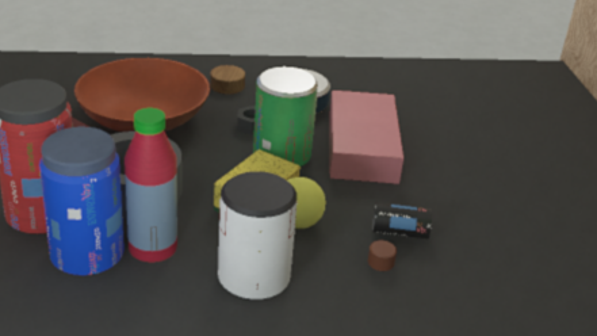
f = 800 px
The range from the camera to the box at pixel (x=364, y=137) is 100.5 cm.
The range from the camera to point (x=77, y=141) is 76.4 cm.
The range from the camera to the jar at pixel (x=81, y=199) is 75.0 cm.
